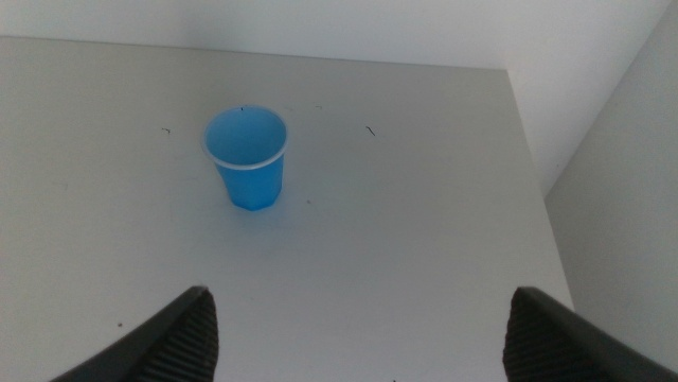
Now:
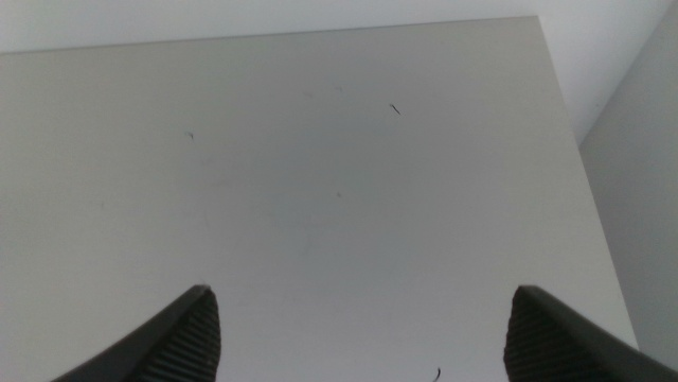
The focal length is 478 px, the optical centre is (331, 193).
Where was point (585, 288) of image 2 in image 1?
hidden
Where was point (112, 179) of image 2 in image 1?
[80, 164]
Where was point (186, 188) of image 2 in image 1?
[156, 180]
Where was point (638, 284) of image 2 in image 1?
hidden
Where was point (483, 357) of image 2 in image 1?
[438, 368]
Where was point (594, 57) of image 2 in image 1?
[557, 115]
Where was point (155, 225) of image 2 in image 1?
[117, 211]
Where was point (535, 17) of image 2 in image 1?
[504, 71]
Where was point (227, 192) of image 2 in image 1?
[196, 188]
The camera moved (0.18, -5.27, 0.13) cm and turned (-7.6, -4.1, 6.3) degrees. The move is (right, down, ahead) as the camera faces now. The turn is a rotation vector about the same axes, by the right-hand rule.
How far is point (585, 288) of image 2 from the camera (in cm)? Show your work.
Match in image 1: hidden, so can't triangulate
Depth by eye ~ 38.7 cm
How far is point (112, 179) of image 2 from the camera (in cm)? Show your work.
Match in image 1: (80, 164)
Lens distortion: small
With the camera's turn undone = (80, 164) rotated by (7.6, 4.1, -6.3) degrees = (114, 127)
Shift in y = 127 - 179 = -52 px
Pixels from centre = 127 - 193 = -66 px
Depth = (focal length * move down - pixels from centre * move ahead) / shift = (478 * (-5.27) - (-66) * 0.13) / (-52) = (-2519.06 - (-8.58)) / (-52) = -2510.48 / (-52) = 48.3 cm
